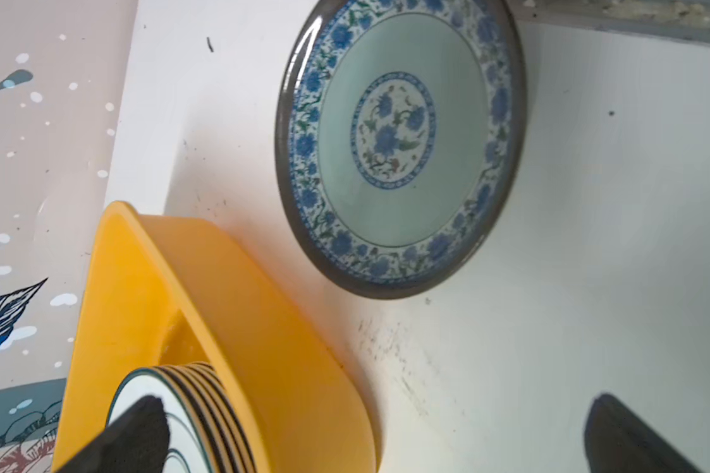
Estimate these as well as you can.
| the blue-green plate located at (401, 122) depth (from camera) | 20.6 cm |
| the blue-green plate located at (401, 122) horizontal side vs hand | right |
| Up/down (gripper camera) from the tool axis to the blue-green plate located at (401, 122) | up |
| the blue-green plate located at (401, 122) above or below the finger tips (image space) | above |
